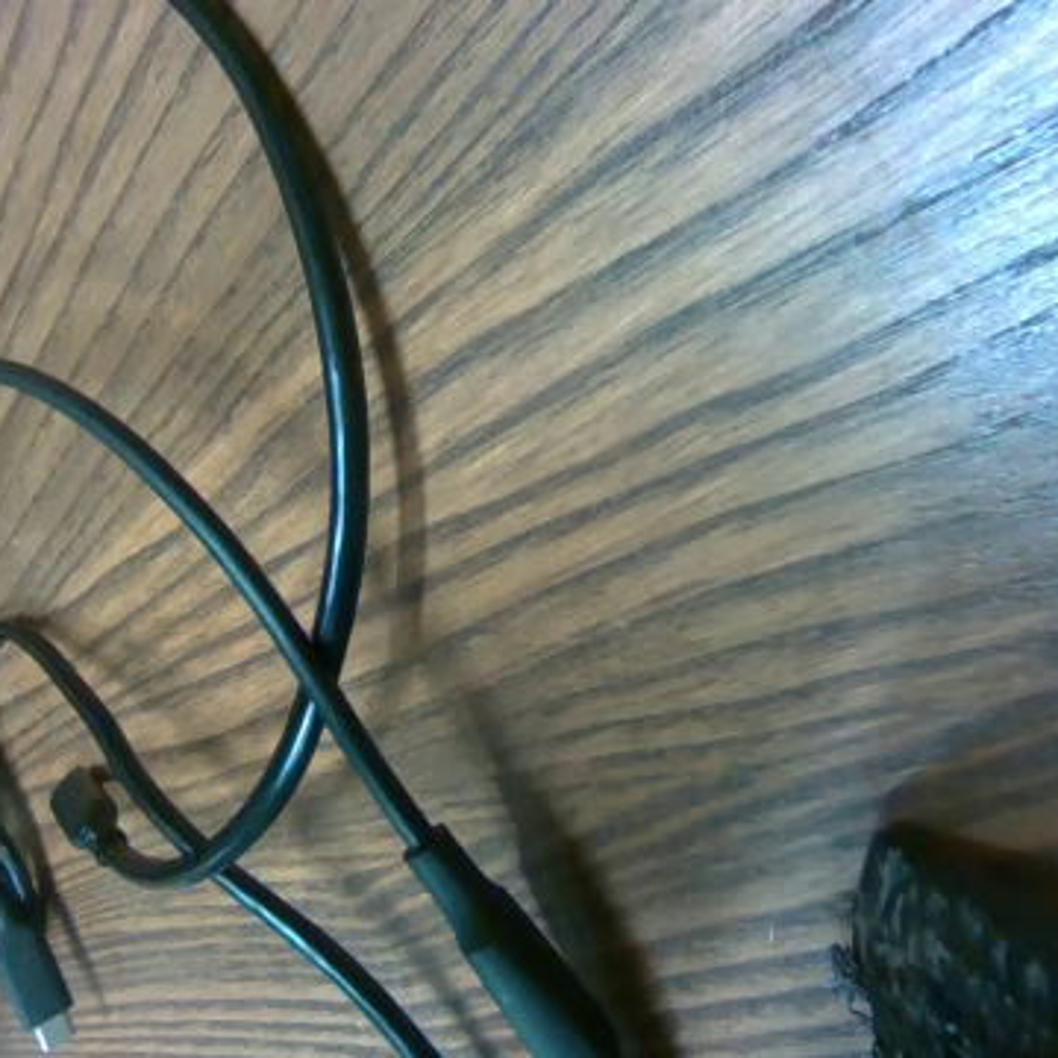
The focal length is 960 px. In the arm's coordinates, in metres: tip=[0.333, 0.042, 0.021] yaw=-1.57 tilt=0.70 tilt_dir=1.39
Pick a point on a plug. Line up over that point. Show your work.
Plug: pixel (19, 950)
Spot straight below the gripper: (570, 741)
Error right in the image ≈ -0.153 m
Error up in the image ≈ -0.119 m
Image right, in the arm's axes = (cos(yaw), sin(yaw)) = (cos(-1.57), sin(-1.57)) = (0.001, -1.000)
Image up, in the arm's axes = (-sin(yaw), cos(yaw)) = (1.000, 0.001)
Move = error right × image right + error up × image up = -0.153 × (0.001, -1.000) + (-0.119) × (1.000, 0.001) = (-0.119, 0.153) m
Goal = tip + move = (0.333, 0.042) + (-0.119, 0.153) = (0.214, 0.195) m
Distance to move = √((-0.119)² + 0.153²) = 0.194 m
Lined up to begin with (within 0.02 m)? 0.194 ≥ 0.02, so no
